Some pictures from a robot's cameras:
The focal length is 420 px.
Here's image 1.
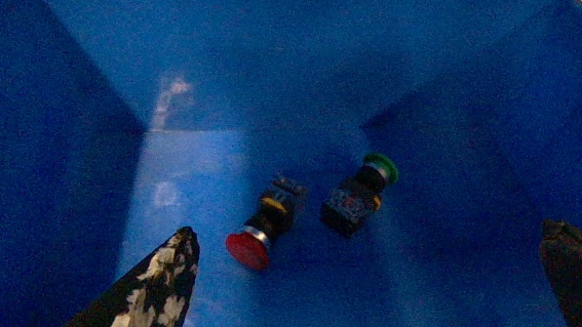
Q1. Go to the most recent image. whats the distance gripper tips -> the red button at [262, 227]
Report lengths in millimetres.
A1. 232

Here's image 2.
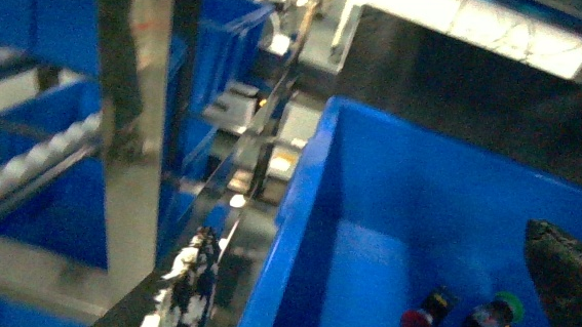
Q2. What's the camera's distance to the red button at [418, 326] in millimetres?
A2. 440

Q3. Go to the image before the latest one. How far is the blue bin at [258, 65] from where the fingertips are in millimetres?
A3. 300

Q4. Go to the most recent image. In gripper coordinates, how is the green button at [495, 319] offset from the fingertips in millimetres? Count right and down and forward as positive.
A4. (172, 341, 227)

